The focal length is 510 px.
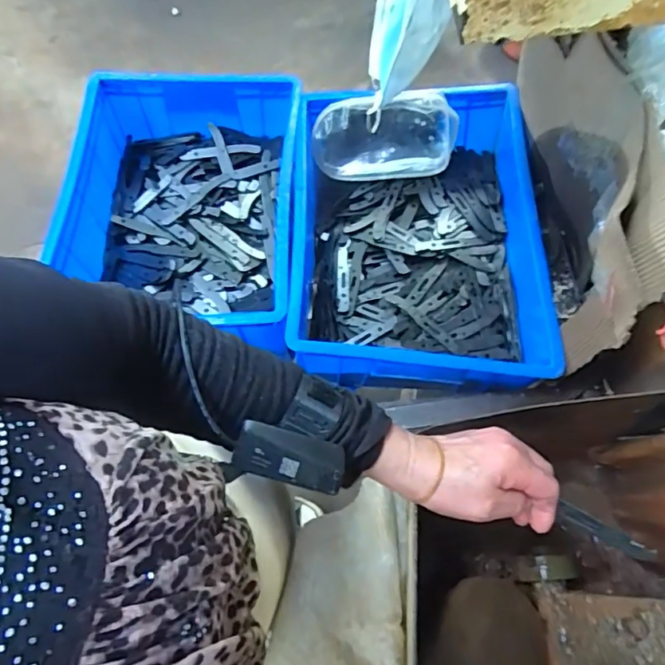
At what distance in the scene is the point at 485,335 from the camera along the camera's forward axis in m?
0.64

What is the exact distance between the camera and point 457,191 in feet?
2.40

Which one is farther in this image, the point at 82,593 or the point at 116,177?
the point at 116,177

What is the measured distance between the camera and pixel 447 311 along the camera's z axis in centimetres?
66.0

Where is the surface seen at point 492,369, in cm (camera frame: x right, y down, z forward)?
(17.2, 4.0, 55.0)

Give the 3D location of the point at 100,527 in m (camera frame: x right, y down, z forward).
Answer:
(-0.096, 0.080, 0.211)

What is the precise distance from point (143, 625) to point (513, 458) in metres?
0.26

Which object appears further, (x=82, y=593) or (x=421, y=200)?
(x=421, y=200)

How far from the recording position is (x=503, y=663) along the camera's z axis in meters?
0.47

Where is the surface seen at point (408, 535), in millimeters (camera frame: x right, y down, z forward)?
(78, 207, 521)

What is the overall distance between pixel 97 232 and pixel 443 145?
501mm

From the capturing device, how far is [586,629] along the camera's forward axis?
471 mm

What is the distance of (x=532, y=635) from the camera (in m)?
0.52

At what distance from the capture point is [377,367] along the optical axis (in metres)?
0.56

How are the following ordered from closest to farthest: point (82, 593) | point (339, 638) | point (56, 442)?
point (82, 593) → point (56, 442) → point (339, 638)

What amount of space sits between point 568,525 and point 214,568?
0.48 m

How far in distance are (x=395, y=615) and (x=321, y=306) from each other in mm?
362

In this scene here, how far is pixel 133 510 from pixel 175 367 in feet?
0.40

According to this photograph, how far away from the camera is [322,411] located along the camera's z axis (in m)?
0.36

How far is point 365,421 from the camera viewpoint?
0.37 m

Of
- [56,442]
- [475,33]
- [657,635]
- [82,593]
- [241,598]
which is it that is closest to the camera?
[82,593]

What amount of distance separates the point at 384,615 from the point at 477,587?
9.2cm

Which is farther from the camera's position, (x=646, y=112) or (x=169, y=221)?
(x=169, y=221)
